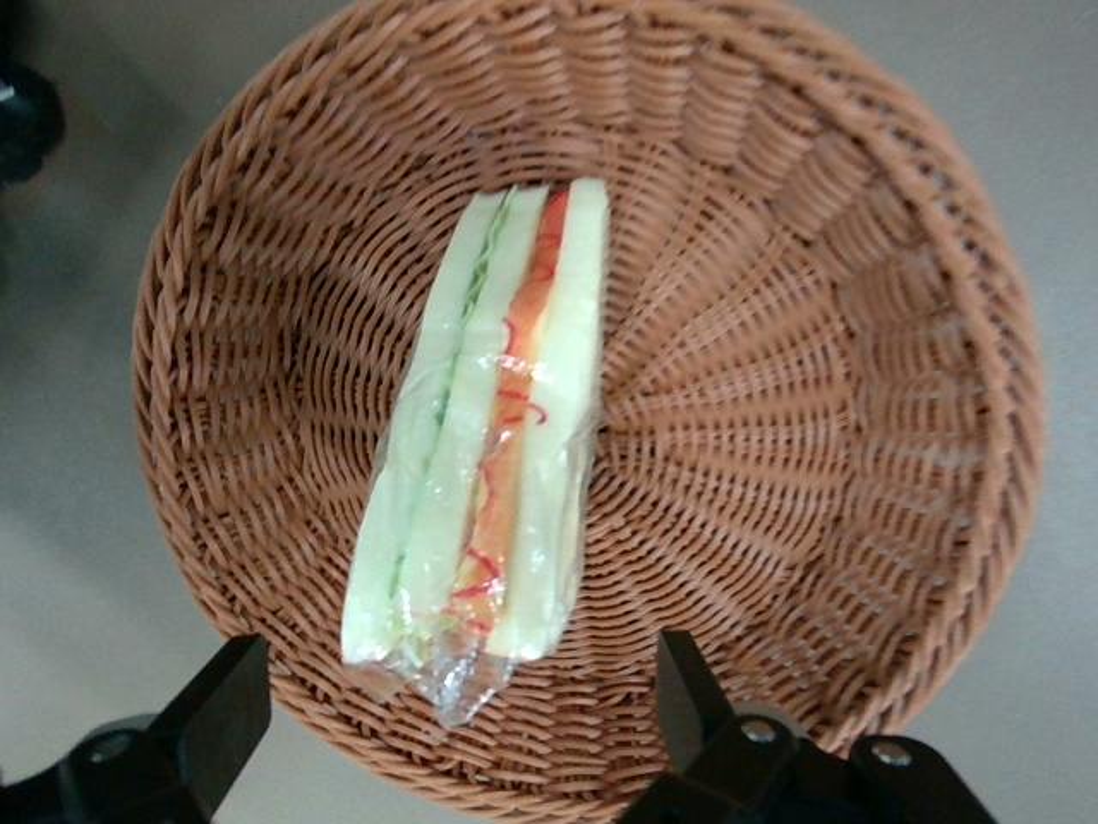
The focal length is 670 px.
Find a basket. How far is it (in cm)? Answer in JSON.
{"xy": [790, 430], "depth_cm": 23.8}
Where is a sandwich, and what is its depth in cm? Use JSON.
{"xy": [491, 466], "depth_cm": 16.5}
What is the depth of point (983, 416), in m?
0.189
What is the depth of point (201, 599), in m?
0.252
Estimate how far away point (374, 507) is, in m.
0.165
